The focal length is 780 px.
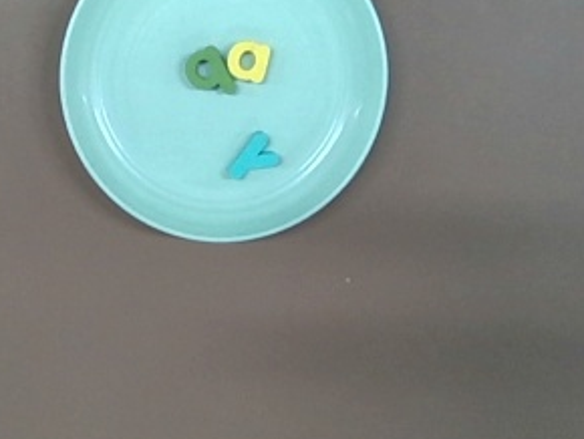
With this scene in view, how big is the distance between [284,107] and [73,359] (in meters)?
0.223

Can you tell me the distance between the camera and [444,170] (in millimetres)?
527

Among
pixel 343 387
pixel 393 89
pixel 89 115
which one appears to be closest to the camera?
pixel 89 115

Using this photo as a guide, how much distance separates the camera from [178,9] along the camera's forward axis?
1.544ft

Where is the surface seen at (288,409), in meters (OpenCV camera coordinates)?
(-0.003, 0.133, 0.551)

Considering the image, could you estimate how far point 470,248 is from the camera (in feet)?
1.777

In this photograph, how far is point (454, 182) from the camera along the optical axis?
0.530 metres

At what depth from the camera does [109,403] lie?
21.00 inches

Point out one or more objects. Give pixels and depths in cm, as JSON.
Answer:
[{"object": "dark green letter", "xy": [206, 67], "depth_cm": 48.1}, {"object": "yellow letter", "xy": [252, 59], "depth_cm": 48.3}, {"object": "teal y-shape", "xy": [252, 156], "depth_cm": 49.6}, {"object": "green plate", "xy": [131, 129], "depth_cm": 48.3}]

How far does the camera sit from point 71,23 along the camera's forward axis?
1.463 ft

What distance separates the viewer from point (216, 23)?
47.6 cm

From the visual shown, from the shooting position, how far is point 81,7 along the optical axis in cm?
44.5

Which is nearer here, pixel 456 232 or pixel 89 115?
pixel 89 115

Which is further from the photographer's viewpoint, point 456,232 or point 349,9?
point 456,232

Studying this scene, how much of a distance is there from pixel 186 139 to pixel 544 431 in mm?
327

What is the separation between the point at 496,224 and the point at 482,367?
101 millimetres

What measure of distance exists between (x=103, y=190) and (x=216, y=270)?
97mm

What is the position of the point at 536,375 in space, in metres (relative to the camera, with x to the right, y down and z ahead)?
(0.167, 0.108, 0.569)
